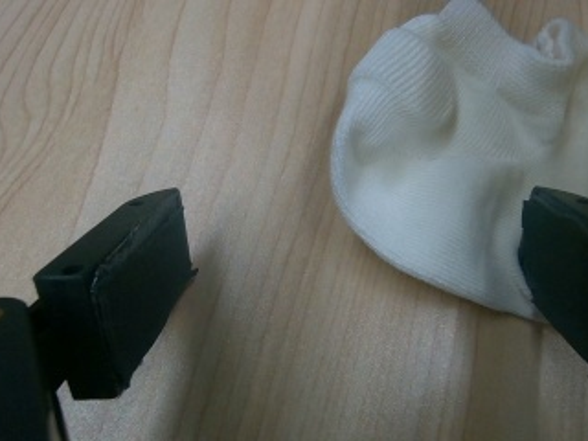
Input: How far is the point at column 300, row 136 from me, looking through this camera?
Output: Around 0.117 metres.
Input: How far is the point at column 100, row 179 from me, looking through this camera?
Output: Around 0.114 metres.
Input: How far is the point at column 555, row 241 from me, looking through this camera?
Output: Around 0.072 metres.
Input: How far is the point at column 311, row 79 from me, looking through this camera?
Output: Around 0.125 metres.
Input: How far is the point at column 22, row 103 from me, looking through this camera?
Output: Around 0.126 metres.
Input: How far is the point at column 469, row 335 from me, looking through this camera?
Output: Around 0.092 metres.
